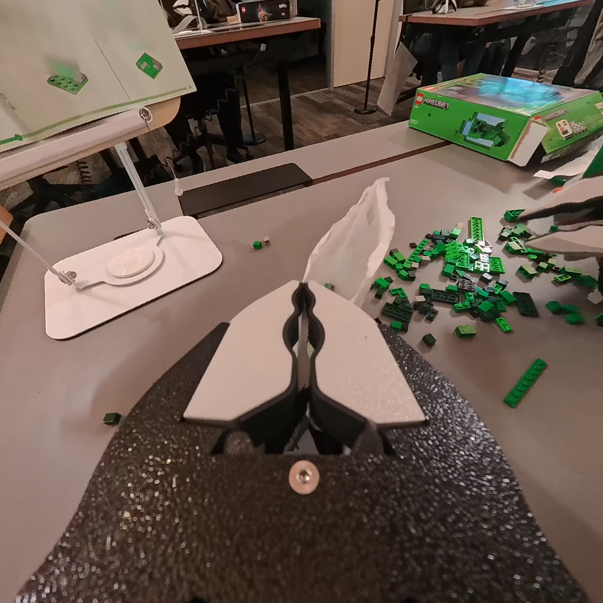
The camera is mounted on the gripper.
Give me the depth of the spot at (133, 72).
26.7 centimetres
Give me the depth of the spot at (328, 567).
3.9 centimetres
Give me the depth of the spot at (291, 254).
37.0 centimetres
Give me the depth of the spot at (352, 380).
7.4 centimetres
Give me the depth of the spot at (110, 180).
165.7 centimetres
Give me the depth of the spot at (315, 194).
47.1 centimetres
